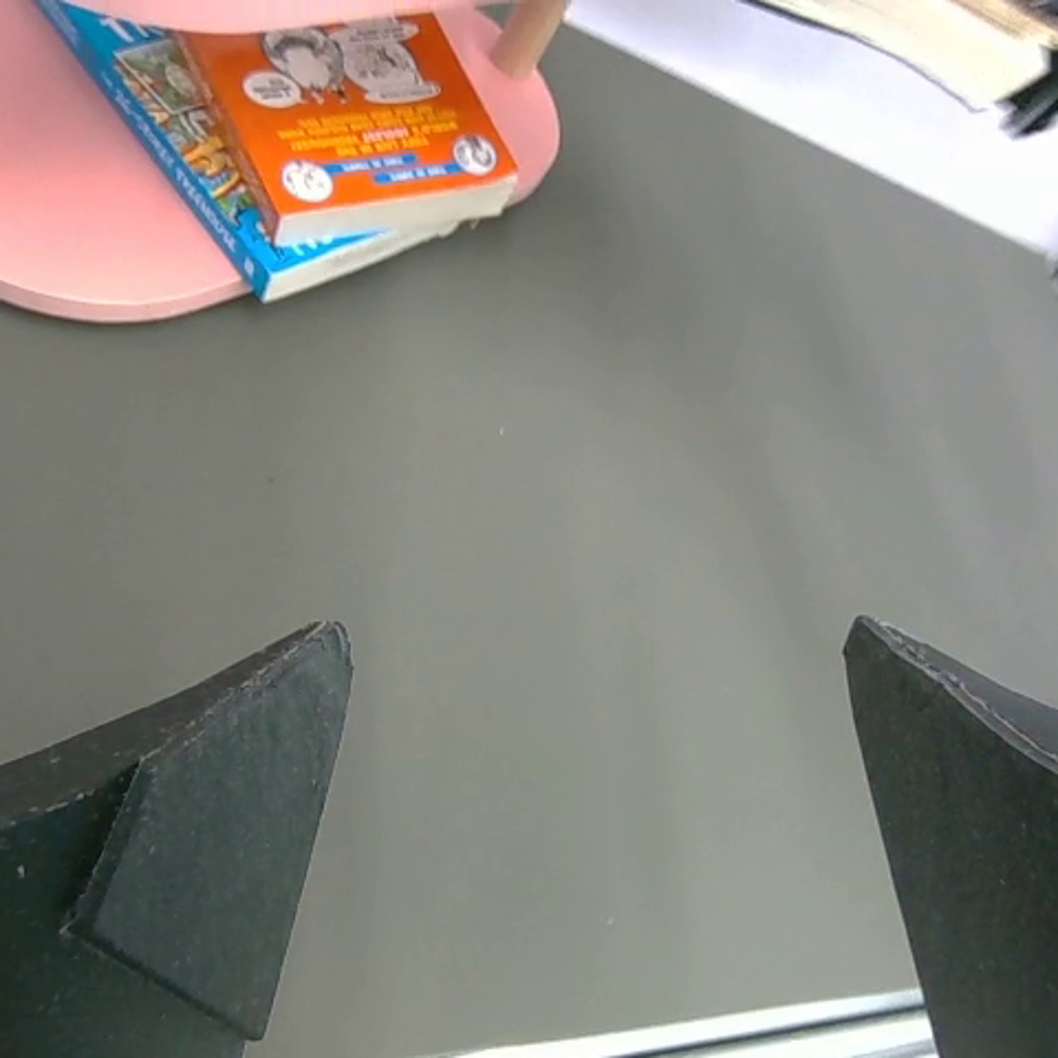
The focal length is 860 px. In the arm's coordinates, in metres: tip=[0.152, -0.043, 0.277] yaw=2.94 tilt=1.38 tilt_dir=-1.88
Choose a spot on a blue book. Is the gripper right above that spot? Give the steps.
Blue book: pixel (135, 65)
Where the gripper would land: (285, 833)
Error right in the image ≈ -0.138 m
Error up in the image ≈ 0.333 m
Image right, in the arm's axes = (cos(yaw), sin(yaw)) = (cos(2.94), sin(2.94)) = (-0.980, 0.200)
Image up, in the arm's axes = (-sin(yaw), cos(yaw)) = (-0.200, -0.980)
Move = error right × image right + error up × image up = -0.138 × (-0.980, 0.200) + 0.333 × (-0.200, -0.980) = (0.069, -0.354) m
New position = tip + move = (0.152, -0.043) + (0.069, -0.354) = (0.221, -0.397) m
Distance to move = √(0.069² + (-0.354)²) = 0.361 m
Lined up (within 0.02 m)? 0.361 ≥ 0.02, so no
